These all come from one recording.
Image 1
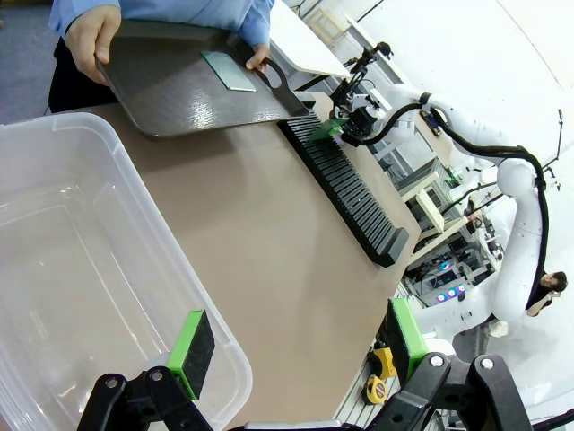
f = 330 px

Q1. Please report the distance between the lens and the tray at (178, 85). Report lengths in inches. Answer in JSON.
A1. {"value_in": 17.9}

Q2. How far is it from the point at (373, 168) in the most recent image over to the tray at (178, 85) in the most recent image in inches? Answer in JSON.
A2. {"value_in": 28.7}

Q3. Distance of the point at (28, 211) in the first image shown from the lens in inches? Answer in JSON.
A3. {"value_in": 11.2}

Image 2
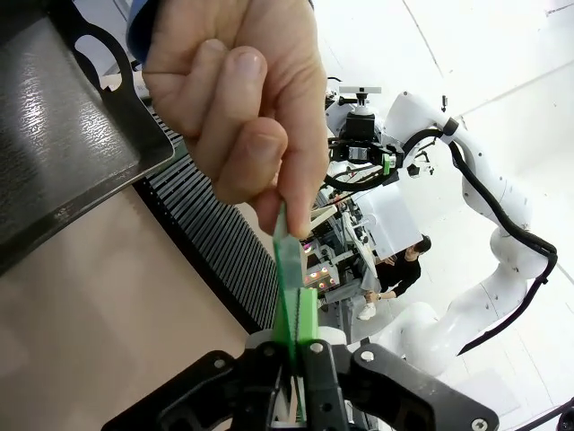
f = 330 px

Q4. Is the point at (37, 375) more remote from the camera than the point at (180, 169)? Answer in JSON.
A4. {"value": false}

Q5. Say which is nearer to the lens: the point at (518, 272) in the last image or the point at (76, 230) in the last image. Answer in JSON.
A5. {"value": "point at (76, 230) in the last image"}

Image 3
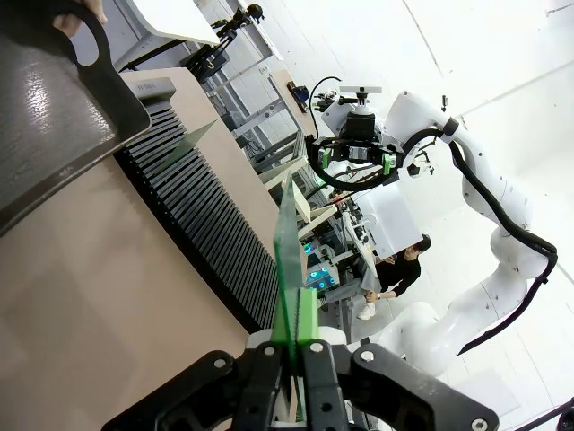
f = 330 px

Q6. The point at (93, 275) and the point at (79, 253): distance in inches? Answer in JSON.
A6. {"value_in": 1.0}

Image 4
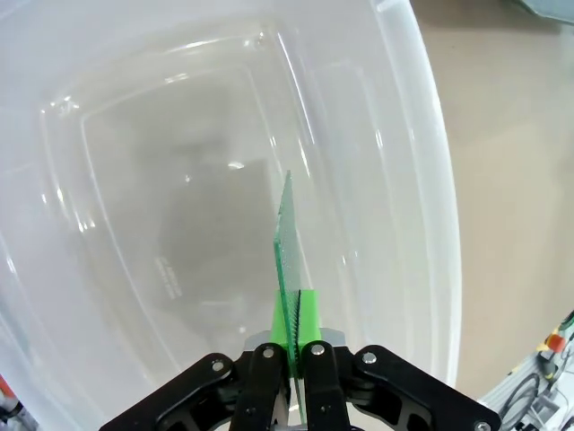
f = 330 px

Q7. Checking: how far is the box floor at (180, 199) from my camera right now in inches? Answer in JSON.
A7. {"value_in": 7.7}

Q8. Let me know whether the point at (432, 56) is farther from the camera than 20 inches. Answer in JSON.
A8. {"value": false}

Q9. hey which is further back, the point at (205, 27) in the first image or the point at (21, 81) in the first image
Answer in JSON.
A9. {"value": "point at (21, 81) in the first image"}

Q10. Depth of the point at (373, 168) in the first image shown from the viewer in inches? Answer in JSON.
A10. {"value_in": 40.4}

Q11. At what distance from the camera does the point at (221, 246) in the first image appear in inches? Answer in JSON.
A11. {"value_in": 18.2}

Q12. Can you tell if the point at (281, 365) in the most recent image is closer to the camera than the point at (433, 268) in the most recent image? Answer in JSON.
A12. {"value": true}

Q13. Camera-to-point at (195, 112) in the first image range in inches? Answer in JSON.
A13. {"value_in": 17.6}

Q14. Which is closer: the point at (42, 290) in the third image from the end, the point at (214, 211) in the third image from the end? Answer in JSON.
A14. {"value": "point at (42, 290) in the third image from the end"}

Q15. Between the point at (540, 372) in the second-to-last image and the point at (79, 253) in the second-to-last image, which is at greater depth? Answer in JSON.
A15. {"value": "point at (540, 372) in the second-to-last image"}

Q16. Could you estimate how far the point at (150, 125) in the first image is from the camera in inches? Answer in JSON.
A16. {"value_in": 14.4}

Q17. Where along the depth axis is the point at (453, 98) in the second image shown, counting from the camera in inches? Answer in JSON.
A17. {"value_in": 141.9}

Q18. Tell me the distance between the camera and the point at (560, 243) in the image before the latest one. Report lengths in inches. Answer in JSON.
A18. {"value_in": 111.4}

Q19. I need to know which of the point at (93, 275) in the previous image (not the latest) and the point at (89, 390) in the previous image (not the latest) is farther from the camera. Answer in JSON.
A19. {"value": "point at (93, 275) in the previous image (not the latest)"}

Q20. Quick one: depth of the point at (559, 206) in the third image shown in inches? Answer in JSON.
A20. {"value_in": 125.3}

